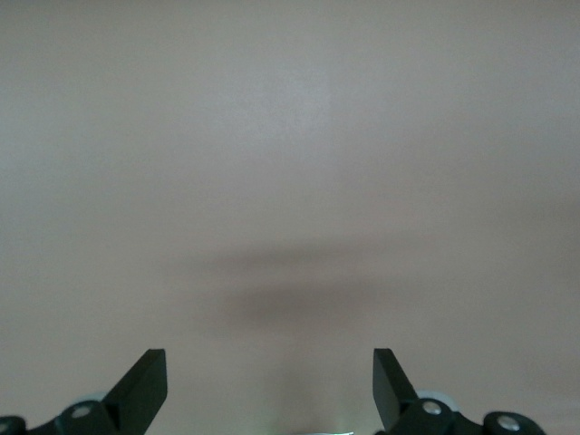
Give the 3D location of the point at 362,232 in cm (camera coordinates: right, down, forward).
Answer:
(11.9, 1.9, 59.8)

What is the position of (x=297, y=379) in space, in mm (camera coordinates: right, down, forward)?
(9, 291, 646)

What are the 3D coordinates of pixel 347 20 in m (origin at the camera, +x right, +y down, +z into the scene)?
(0.085, -0.312, 0.542)

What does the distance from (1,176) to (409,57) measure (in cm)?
70.3

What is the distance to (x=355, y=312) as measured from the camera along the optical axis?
0.622 m

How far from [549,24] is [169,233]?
27.23 inches

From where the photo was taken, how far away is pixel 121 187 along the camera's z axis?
1.941ft

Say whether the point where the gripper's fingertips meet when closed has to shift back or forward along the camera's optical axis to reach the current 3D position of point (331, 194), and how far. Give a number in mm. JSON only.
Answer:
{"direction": "forward", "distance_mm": 424}

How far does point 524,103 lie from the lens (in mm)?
559

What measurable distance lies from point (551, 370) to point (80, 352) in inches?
34.06

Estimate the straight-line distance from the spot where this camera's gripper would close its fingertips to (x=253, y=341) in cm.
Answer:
49.9

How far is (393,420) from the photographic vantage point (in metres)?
0.121

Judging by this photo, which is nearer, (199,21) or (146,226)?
(199,21)

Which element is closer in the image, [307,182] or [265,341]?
[307,182]

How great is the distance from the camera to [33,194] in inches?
23.46

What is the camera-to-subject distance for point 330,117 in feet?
1.862

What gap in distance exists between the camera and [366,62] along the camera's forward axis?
0.552 m

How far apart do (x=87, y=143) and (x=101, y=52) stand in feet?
0.484

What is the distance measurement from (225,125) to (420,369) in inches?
21.70

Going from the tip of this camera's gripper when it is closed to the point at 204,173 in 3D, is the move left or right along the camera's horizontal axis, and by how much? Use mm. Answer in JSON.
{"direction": "left", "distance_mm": 137}

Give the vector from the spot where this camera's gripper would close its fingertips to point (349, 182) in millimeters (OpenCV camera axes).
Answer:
(104, -127, 420)

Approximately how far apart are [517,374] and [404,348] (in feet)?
0.703

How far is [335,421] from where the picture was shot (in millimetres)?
659

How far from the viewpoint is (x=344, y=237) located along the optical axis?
60.0 centimetres
